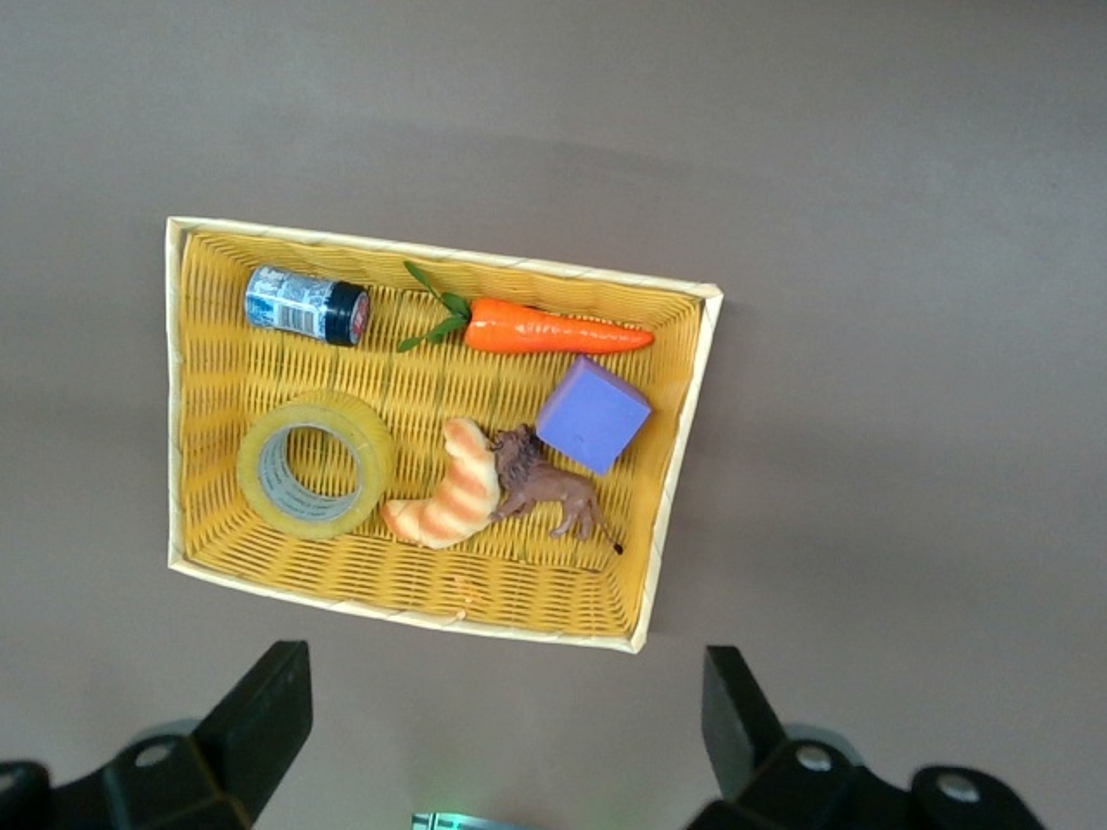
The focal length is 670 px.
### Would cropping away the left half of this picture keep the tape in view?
no

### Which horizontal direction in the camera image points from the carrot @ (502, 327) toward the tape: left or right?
left

